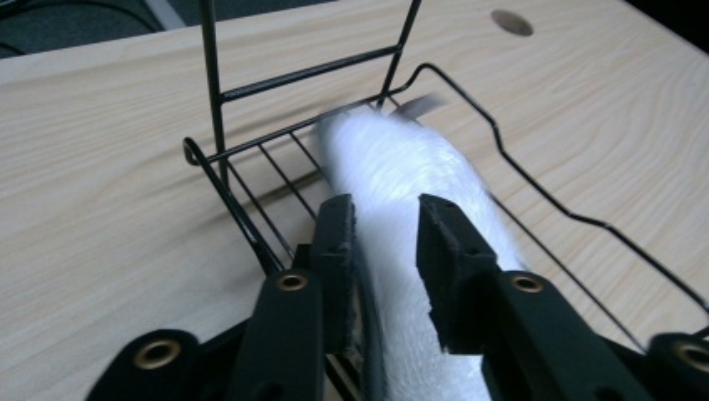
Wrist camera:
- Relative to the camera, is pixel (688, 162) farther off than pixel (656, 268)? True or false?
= true
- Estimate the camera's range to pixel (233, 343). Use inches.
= 2.6
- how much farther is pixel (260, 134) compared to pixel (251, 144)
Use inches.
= 2.0
